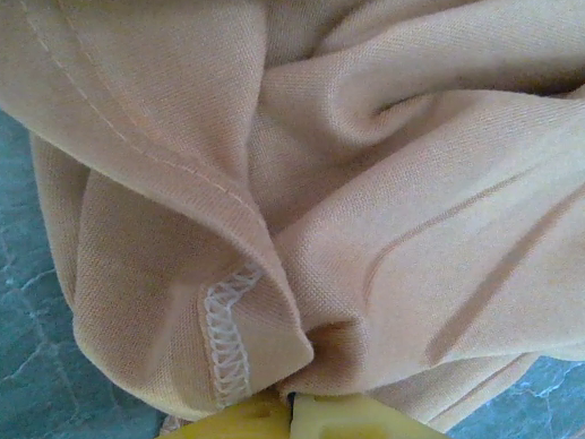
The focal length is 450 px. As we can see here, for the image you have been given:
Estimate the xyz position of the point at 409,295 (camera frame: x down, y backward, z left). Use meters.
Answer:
(0.015, -0.088, -0.023)

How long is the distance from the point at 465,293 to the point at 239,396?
0.051 meters

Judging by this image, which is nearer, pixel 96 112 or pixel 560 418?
pixel 96 112

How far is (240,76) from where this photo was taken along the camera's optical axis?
76 mm

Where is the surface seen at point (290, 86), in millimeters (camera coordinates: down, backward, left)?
(-24, -81, 0)

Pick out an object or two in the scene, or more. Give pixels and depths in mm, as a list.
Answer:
- white-stitched hem (225, 336): 79 mm

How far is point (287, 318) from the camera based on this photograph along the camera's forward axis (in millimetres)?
77

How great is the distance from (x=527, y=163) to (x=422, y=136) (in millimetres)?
23

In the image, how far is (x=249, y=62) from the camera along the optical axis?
76 millimetres

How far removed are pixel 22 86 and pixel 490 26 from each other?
84 mm

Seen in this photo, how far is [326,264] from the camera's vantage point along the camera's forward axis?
80 millimetres

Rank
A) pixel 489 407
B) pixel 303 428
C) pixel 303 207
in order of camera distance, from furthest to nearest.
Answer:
pixel 489 407 → pixel 303 207 → pixel 303 428

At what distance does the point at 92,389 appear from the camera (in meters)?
0.091

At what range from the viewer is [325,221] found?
8.1 centimetres

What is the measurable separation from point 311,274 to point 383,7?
0.175 ft

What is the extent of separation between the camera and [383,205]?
81 millimetres

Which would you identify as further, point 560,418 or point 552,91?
point 560,418

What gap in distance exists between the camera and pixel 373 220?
0.269ft
